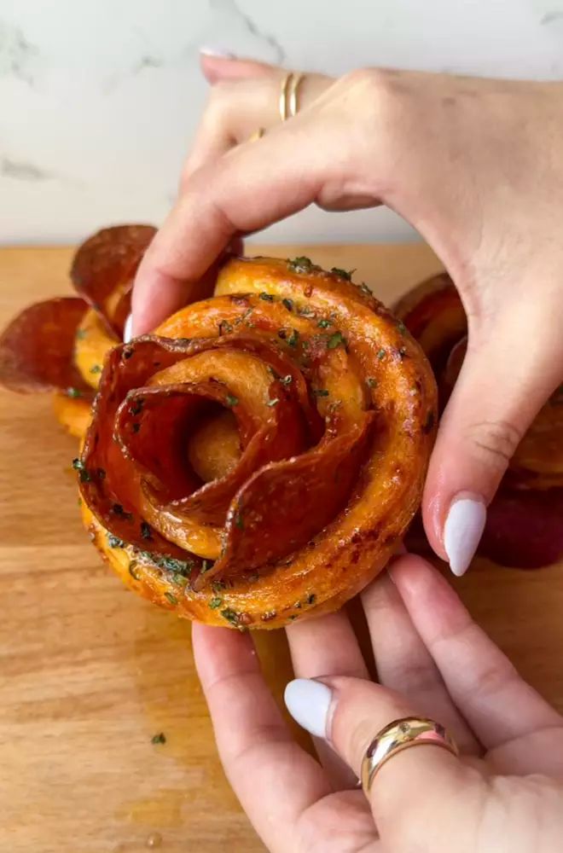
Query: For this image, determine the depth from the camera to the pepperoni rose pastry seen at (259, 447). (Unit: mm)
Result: 268 millimeters
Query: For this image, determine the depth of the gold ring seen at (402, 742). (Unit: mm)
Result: 264 millimeters
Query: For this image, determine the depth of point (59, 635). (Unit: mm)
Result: 335 millimeters
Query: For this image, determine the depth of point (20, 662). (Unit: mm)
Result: 331 millimeters
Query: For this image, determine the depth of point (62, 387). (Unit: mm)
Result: 363 millimeters
